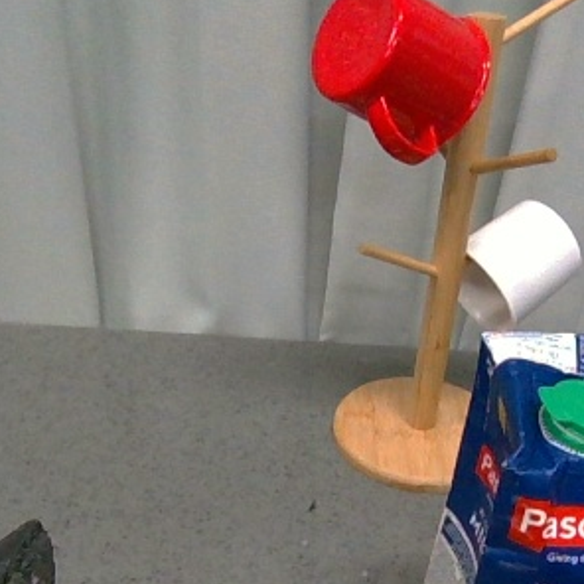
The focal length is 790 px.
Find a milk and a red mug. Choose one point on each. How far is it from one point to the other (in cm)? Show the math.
Milk: at (551, 575), depth: about 28.3 cm
Red mug: at (399, 44), depth: about 38.3 cm
Difference across the image: about 24.1 cm
Depth difference = 38.3 - 28.3 = 10.0 cm
Straight-line distance = sqrt(difference across the image^2 + depth difference^2) = sqrt(24.1^2 + 10.0^2) = 26.1 cm
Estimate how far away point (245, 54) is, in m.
0.578
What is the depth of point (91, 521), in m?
0.502
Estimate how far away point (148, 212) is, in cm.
66.2
